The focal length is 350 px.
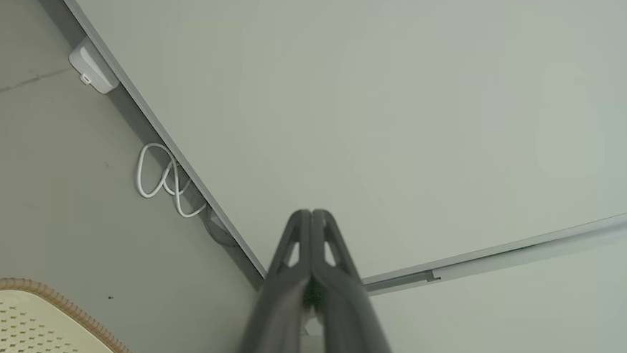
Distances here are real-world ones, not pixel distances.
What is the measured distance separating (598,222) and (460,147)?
38.2 centimetres

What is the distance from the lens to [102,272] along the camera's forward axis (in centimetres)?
58.2

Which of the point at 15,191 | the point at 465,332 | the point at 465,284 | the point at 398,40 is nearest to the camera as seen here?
the point at 15,191

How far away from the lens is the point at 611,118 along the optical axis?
633 mm

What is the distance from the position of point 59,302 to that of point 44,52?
1.607 feet

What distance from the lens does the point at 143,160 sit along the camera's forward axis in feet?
2.494

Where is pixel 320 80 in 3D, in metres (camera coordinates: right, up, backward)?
(0.013, 0.178, -0.656)

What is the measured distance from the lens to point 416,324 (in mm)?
973

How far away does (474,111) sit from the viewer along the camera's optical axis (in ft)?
2.149

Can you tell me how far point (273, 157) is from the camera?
0.747 meters

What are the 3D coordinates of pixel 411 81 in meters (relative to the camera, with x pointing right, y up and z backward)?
(0.177, 0.172, -0.641)

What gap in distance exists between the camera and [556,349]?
37.42 inches

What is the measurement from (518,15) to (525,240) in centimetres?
50.0

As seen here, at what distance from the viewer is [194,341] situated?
71.5 cm

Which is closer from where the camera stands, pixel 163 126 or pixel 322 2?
pixel 322 2

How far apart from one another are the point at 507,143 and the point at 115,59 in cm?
77.1

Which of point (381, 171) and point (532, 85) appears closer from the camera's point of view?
point (532, 85)

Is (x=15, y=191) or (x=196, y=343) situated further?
(x=196, y=343)

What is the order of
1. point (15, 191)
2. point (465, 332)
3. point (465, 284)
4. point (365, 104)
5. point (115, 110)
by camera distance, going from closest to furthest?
point (15, 191) → point (365, 104) → point (115, 110) → point (465, 284) → point (465, 332)

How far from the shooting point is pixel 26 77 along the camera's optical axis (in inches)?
22.57

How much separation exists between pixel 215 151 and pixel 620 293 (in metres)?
1.040

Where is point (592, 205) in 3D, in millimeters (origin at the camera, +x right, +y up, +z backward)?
(605, -63, -731)

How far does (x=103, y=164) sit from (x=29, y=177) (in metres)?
0.142
